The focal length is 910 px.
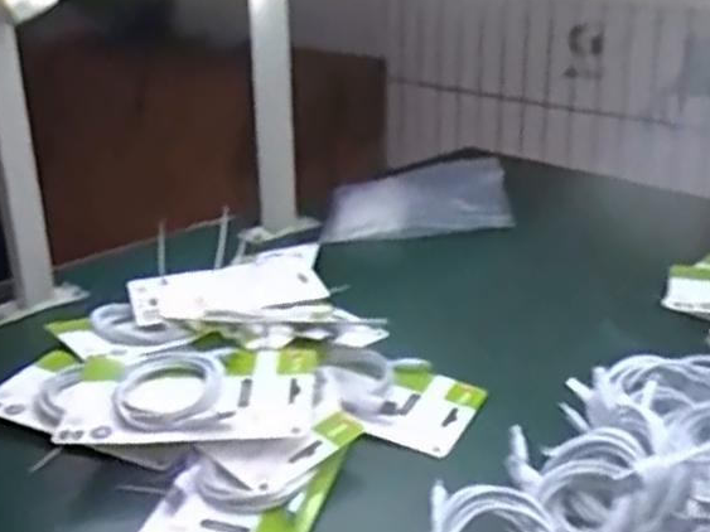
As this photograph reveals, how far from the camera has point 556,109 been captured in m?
1.839

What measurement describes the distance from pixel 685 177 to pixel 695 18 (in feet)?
0.962

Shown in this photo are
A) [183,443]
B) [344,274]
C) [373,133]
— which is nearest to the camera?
[183,443]

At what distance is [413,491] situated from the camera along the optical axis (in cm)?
64.0

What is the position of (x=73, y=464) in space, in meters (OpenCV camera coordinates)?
(-0.205, 0.145, 0.659)

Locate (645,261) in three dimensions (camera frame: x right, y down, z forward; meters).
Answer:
(0.410, -0.006, 1.291)

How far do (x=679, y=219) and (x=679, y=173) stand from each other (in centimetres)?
48.2

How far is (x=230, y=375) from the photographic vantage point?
67.0 centimetres

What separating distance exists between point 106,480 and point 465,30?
150.6cm

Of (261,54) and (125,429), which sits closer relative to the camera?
(125,429)

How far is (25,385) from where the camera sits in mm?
739

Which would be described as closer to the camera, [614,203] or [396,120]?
[614,203]

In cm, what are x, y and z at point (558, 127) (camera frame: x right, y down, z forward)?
(41.5, -28.2, 186.3)

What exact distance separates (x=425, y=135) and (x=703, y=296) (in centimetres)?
116.3

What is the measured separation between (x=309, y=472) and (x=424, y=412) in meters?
0.126

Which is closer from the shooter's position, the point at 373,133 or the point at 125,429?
the point at 125,429

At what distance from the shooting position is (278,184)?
105.1 centimetres

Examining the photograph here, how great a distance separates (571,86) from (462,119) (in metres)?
0.267

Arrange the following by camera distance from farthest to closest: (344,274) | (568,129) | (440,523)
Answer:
(568,129) > (344,274) > (440,523)

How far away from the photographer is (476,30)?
1929 millimetres

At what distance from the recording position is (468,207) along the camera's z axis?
1087 mm

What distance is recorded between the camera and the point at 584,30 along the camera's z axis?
175.2cm

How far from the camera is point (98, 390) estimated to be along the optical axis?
0.679m
